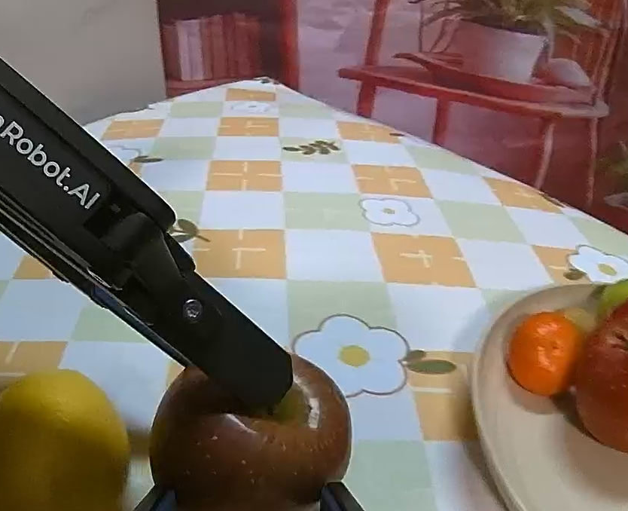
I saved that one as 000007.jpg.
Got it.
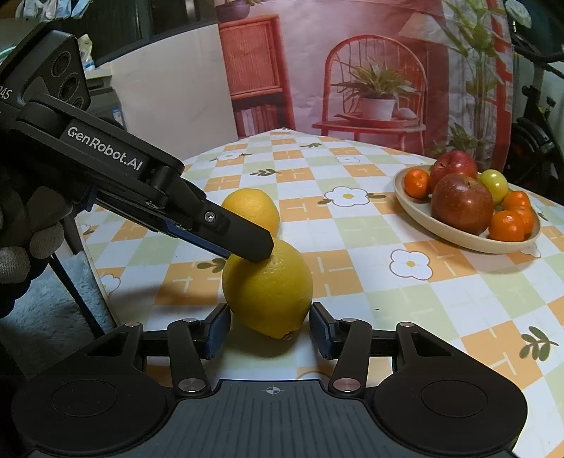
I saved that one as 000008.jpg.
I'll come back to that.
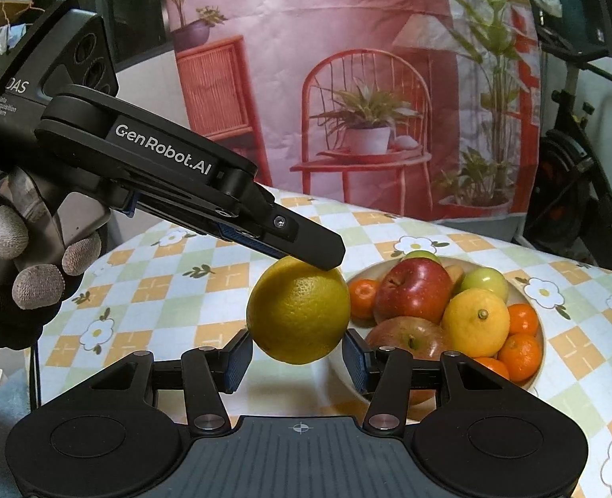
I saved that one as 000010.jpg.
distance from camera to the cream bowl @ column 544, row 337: 0.176 meters
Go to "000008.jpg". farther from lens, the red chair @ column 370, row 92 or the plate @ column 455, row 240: the red chair
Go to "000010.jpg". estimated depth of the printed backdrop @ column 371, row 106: 0.803 meters
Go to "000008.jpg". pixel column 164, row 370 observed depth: 0.141 meters
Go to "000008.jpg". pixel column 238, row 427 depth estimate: 0.044 meters
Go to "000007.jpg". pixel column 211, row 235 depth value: 0.348 meters
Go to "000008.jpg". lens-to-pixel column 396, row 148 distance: 0.891 meters
